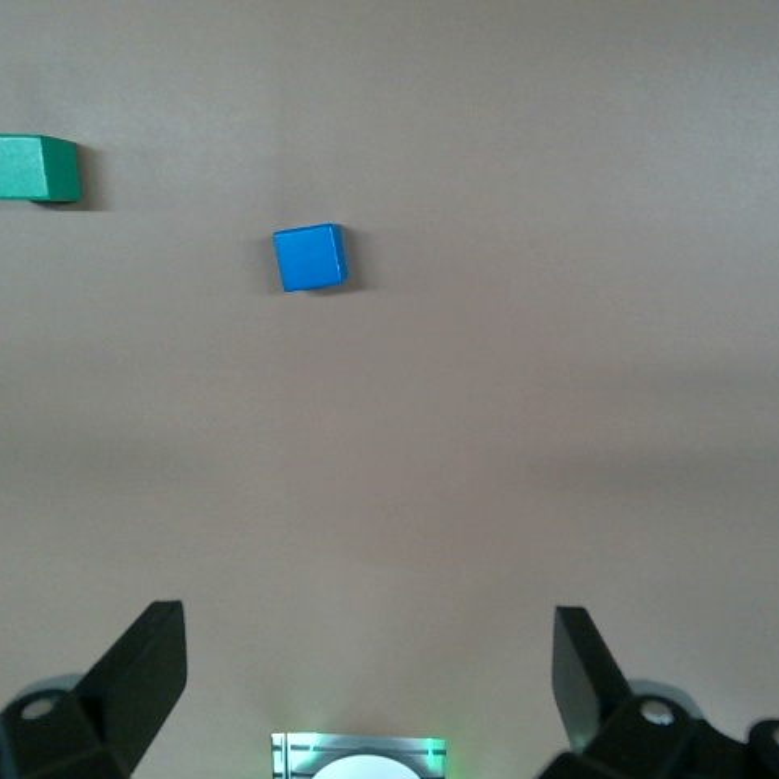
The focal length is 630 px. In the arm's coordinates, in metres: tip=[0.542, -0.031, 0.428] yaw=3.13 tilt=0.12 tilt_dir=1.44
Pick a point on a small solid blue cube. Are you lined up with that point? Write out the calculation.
Small solid blue cube: pixel (310, 252)
Going straight down, the gripper lands at: (408, 347)
Offset right in the picture ≈ -0.079 m
Offset up in the picture ≈ 0.087 m
Picture right, in the arm's axes = (cos(yaw), sin(yaw)) = (cos(3.13), sin(3.13)) = (-1.000, 0.012)
Picture up, in the arm's axes = (-sin(yaw), cos(yaw)) = (-0.012, -1.000)
Move = offset right · picture right + offset up · picture up = -0.079 · (-1.000, 0.012) + 0.087 · (-0.012, -1.000) = (0.078, -0.088) m
New position = tip + move = (0.542, -0.031) + (0.078, -0.088) = (0.620, -0.119) m
Length of the move = √(0.078² + (-0.088)²) = 0.118 m
Lined up (within 0.02 m)? 0.118 ≥ 0.02, so no
